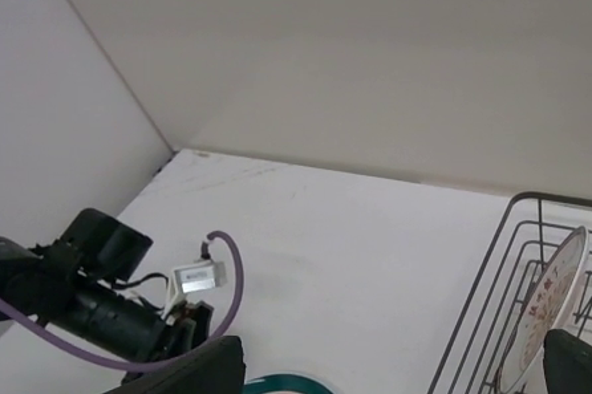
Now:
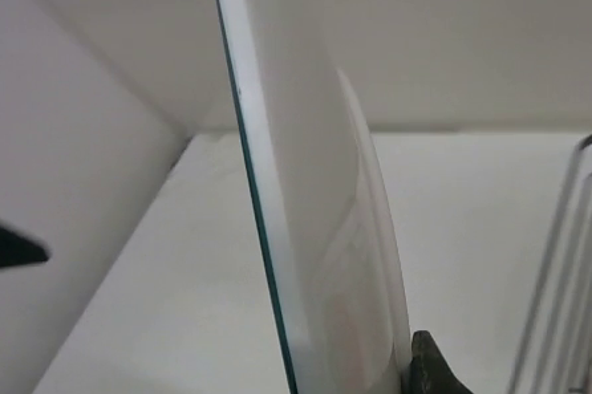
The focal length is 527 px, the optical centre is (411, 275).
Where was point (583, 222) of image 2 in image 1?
[508, 262]
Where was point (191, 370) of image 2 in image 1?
hidden
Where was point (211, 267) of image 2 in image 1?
[185, 262]
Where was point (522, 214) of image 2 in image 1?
[461, 251]
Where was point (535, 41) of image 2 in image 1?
[488, 120]
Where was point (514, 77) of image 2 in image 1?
[468, 145]
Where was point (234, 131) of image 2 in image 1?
[221, 152]
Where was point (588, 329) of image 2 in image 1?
[502, 342]
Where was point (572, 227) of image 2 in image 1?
[499, 265]
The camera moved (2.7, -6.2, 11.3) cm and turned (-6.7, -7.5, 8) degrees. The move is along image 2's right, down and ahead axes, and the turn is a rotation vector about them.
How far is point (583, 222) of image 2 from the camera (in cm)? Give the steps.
Match in image 1: (508, 262)
Lens distortion: small
Corrected for the turn = (508, 262) rotated by (6.7, 7.5, -8) degrees = (576, 179)
Disparity in y = 179 − 222 = -43 px
Pixels from centre = 179 − 275 = -96 px
Depth = (focal length × move down − pixels from centre × move ahead) / disparity = (527 × (-6.2) − (-96) × 11.3) / (-43) = (-3267.4 − (-1084.8)) / (-43) = -2182.6 / (-43) = 50.8 cm
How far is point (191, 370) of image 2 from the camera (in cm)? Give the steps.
Match in image 1: hidden, so can't triangulate
Depth ≈ 61.7 cm
